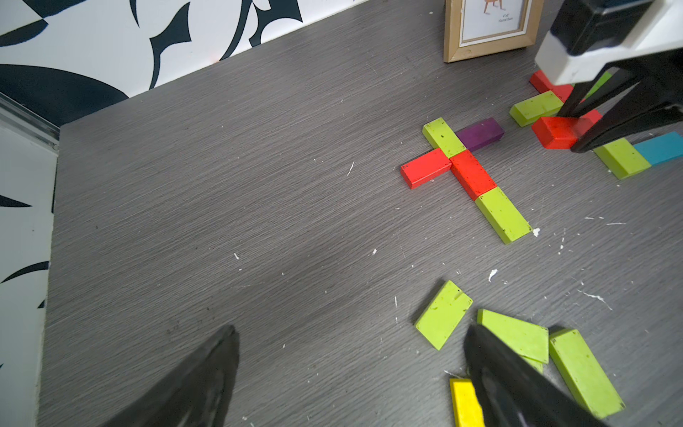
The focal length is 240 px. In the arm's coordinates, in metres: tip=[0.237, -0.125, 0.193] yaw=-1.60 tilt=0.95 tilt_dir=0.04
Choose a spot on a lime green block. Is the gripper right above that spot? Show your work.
Lime green block: pixel (587, 380)
Where the gripper would land: (365, 337)
Error right in the picture ~ 0.197 m
Error up in the picture ~ -0.033 m
Picture right, in the arm's axes = (cos(yaw), sin(yaw)) = (cos(-1.60), sin(-1.60)) = (-0.029, -1.000)
Picture up, in the arm's axes = (-sin(yaw), cos(yaw)) = (1.000, -0.029)
Move = error right * picture right + error up * picture up = 0.197 * (-0.029, -1.000) + (-0.033) * (1.000, -0.029) = (-0.039, -0.196) m
Target = tip + move = (0.237, -0.125) + (-0.039, -0.196) = (0.198, -0.321) m
Length of the move = sqrt((-0.039)**2 + (-0.196)**2) = 0.200 m
Lined up (within 0.02 m)? 0.200 >= 0.02, so no
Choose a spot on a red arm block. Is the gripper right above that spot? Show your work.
Red arm block: pixel (558, 132)
Where the gripper would land: (365, 337)
Error right in the picture ~ 0.188 m
Error up in the picture ~ 0.159 m
Picture right, in the arm's axes = (cos(yaw), sin(yaw)) = (cos(-1.60), sin(-1.60)) = (-0.029, -1.000)
Picture up, in the arm's axes = (-sin(yaw), cos(yaw)) = (1.000, -0.029)
Move = error right * picture right + error up * picture up = 0.188 * (-0.029, -1.000) + 0.159 * (1.000, -0.029) = (0.154, -0.193) m
Target = tip + move = (0.237, -0.125) + (0.154, -0.193) = (0.391, -0.318) m
Length of the move = sqrt(0.154**2 + (-0.193)**2) = 0.247 m
Lined up (within 0.02 m)? 0.247 >= 0.02, so no
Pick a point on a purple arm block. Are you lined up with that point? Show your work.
Purple arm block: pixel (485, 132)
Where the gripper would land: (365, 337)
Error right in the picture ~ 0.170 m
Error up in the picture ~ 0.230 m
Picture right, in the arm's axes = (cos(yaw), sin(yaw)) = (cos(-1.60), sin(-1.60)) = (-0.029, -1.000)
Picture up, in the arm's axes = (-sin(yaw), cos(yaw)) = (1.000, -0.029)
Move = error right * picture right + error up * picture up = 0.170 * (-0.029, -1.000) + 0.230 * (1.000, -0.029) = (0.225, -0.177) m
Target = tip + move = (0.237, -0.125) + (0.225, -0.177) = (0.462, -0.302) m
Length of the move = sqrt(0.225**2 + (-0.177)**2) = 0.286 m
Lined up (within 0.02 m)? 0.286 >= 0.02, so no
